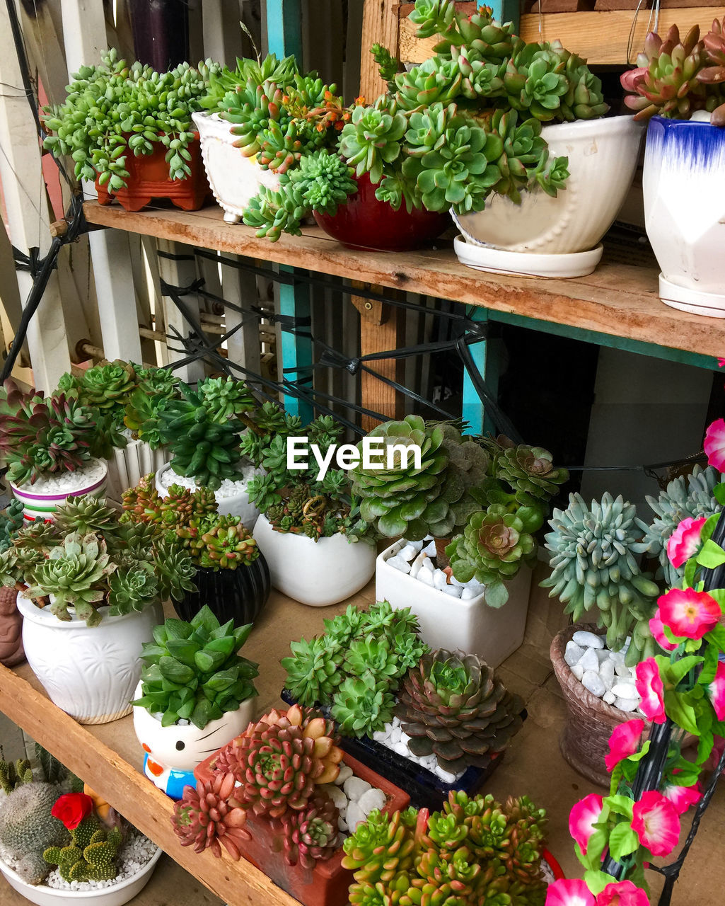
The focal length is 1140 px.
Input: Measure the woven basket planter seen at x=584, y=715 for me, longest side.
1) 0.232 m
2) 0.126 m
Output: 2) 0.126 m
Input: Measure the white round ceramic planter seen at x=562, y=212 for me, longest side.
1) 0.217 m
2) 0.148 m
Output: 2) 0.148 m
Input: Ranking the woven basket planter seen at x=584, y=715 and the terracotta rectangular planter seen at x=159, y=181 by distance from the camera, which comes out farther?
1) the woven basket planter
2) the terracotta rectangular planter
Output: 2) the terracotta rectangular planter
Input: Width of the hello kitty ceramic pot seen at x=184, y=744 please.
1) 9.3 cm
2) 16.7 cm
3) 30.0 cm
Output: 1) 9.3 cm
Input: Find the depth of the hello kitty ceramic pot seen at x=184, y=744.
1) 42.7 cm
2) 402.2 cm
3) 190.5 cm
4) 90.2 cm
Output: 4) 90.2 cm
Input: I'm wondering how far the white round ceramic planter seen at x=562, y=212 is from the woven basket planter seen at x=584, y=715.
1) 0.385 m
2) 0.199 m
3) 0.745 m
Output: 1) 0.385 m
